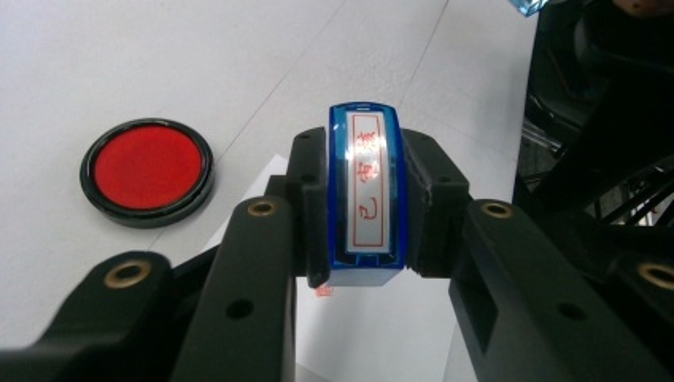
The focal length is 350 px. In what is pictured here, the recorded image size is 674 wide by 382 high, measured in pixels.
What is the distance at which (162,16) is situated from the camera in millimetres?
273

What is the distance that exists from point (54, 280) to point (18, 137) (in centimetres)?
9.4

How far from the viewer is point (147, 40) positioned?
257 millimetres

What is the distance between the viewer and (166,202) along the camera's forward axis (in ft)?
0.615

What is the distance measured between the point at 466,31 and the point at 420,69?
97 mm

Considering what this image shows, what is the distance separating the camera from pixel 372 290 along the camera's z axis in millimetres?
203

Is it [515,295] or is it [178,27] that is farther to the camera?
[178,27]

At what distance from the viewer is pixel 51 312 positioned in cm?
16.1

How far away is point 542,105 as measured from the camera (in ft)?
2.333

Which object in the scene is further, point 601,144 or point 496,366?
point 601,144

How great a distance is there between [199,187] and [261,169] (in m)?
0.043

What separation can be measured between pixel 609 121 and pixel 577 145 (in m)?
0.042

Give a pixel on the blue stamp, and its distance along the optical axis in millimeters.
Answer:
(366, 194), 99 millimeters

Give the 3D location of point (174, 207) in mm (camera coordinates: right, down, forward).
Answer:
(-89, 9, 187)

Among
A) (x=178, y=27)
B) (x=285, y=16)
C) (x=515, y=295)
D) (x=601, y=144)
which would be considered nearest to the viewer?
(x=515, y=295)

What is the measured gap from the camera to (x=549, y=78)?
2.469ft

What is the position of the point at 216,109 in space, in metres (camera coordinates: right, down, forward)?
(-0.084, -0.058, 0.241)

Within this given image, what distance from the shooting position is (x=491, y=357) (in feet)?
0.219
